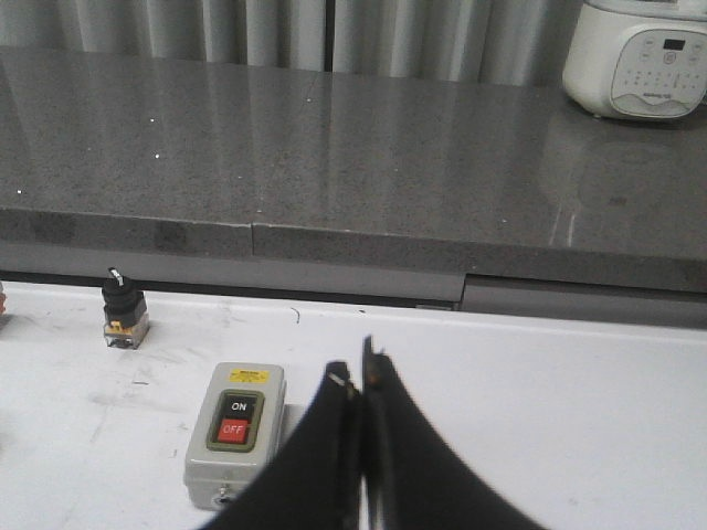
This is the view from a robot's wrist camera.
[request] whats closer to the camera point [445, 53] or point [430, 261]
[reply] point [430, 261]
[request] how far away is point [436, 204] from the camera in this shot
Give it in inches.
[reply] 23.5 inches
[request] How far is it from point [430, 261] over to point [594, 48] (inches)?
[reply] 21.3 inches
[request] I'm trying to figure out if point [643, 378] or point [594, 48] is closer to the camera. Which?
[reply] point [643, 378]
